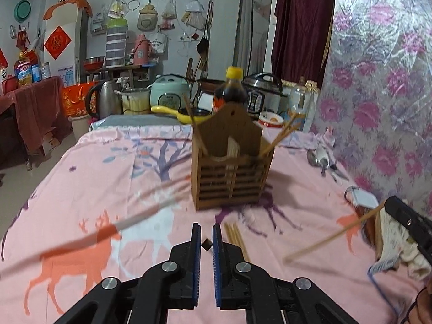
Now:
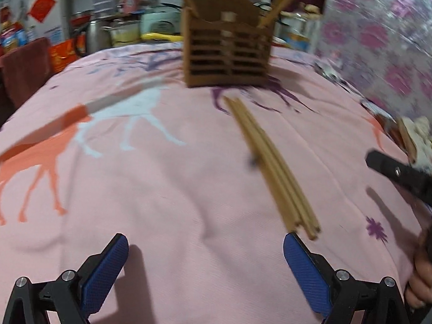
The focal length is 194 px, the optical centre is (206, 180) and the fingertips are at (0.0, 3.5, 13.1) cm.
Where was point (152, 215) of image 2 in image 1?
out of view
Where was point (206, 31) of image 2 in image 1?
[213, 167]
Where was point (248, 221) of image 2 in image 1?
out of view
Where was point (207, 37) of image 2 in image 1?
[213, 172]
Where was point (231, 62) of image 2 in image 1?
[232, 189]
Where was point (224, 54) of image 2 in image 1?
[227, 183]
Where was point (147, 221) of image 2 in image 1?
out of view
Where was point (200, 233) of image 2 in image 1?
out of view
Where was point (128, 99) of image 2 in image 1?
[149, 220]
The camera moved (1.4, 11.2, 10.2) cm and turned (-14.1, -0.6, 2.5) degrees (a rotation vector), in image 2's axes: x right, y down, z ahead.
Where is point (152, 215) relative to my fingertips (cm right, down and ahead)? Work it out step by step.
Match in image 1: out of view, so can't triangulate
Depth ~ 13.4 cm
Right of the camera ~ -3.9 cm
Down from the camera ~ 2.5 cm
Offset = (right, down, depth) - fingertips = (-3.9, 2.5, 13.4) - (0.0, 3.5, 13.1) = (-3.9, -1.0, 0.3) cm
Would closing now pinch that exact spot? maybe
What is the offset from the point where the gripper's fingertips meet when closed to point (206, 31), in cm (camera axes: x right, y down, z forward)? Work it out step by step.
Match in image 1: (213, 167)
Lens distortion: too large to triangulate
Depth ~ 22.1 cm
Right of the camera ~ -0.1 cm
Down from the camera ~ -21.9 cm
Offset = (right, down, depth) - fingertips = (-0.1, -21.9, 22.1) - (0.0, 3.5, 13.1) = (-0.1, -25.4, 9.0) cm
Would closing now pinch that exact spot? no
